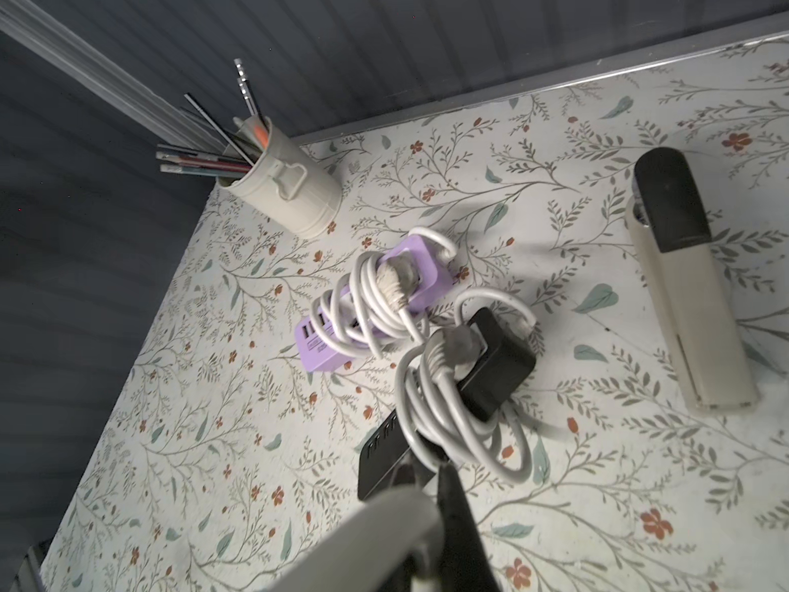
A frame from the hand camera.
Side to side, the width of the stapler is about 46 mm.
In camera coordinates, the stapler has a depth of 188 mm.
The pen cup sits 388 mm from the camera.
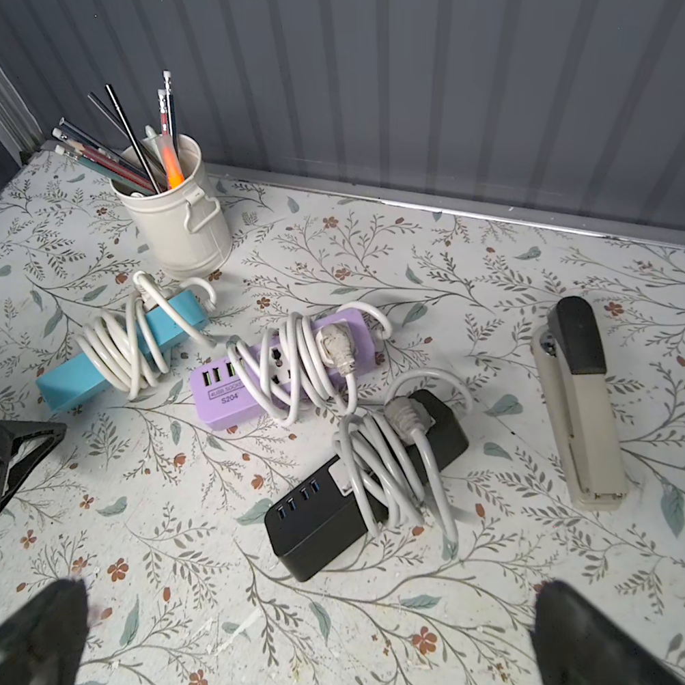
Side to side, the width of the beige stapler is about 49 mm.
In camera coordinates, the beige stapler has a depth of 339 mm.
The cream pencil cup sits 455 mm from the camera.
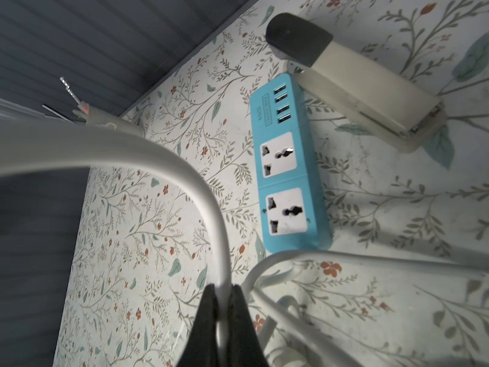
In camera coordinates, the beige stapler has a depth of 143 mm.
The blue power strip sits 177 mm from the camera.
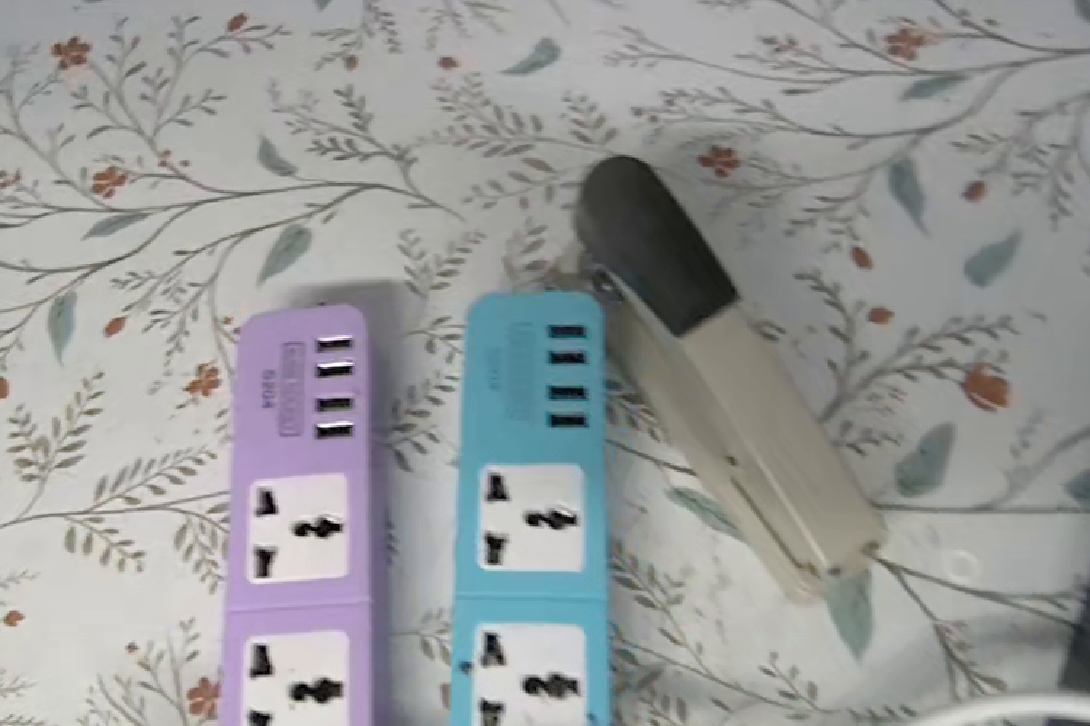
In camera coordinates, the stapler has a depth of 308 mm.
